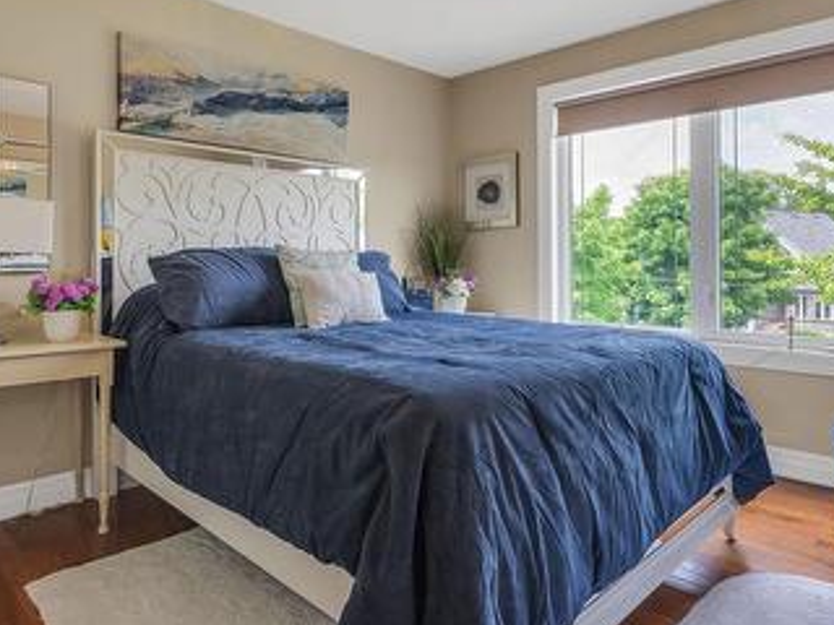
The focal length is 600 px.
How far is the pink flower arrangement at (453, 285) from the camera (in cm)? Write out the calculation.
Opposite edges: (436, 282), (475, 284)
Real span ≈ 26.7 cm
Span in the image = √((475 − 436)² + (284 − 282)²) = 39 px
Distance = focal length × real span ÷ span in the image = 600 × 26.7 ÷ 39 = 410.8 cm
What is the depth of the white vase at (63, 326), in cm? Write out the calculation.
Opposite edges: (41, 324), (84, 324)
Real span ≈ 17.3 cm
Span in the image = 84 − 41 = 43 px
Distance = focal length × real span ÷ span in the image = 600 × 17.3 ÷ 43 = 241.4 cm
